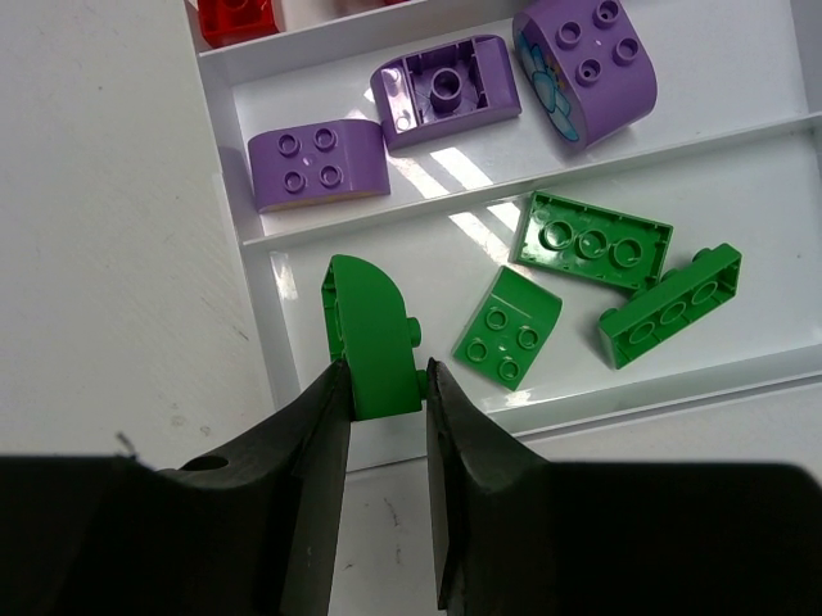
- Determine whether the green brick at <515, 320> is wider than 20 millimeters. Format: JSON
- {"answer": true}
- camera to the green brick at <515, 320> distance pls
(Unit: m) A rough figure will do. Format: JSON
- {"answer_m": 0.22}
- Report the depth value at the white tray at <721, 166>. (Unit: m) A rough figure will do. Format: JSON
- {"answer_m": 0.23}
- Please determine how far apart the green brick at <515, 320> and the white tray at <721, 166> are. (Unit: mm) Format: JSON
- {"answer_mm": 121}
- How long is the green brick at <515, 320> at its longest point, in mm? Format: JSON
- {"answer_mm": 47}
